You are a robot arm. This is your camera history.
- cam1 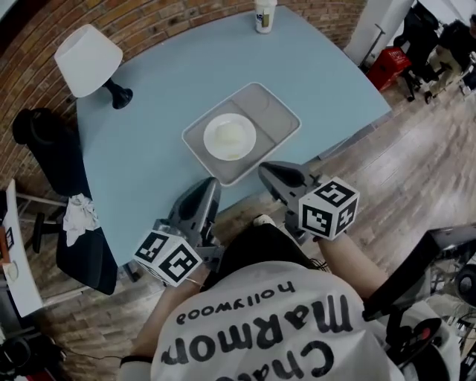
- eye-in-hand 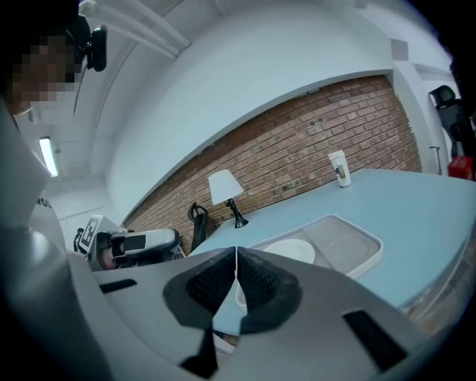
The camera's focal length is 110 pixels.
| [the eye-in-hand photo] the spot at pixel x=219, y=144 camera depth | 94.2 cm |
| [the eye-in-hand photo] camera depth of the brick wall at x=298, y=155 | 75.1 cm |
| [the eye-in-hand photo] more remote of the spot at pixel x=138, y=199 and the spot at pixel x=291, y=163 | The spot at pixel x=138, y=199 |
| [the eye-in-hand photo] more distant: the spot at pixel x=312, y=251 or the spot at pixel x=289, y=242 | The spot at pixel x=289, y=242 |
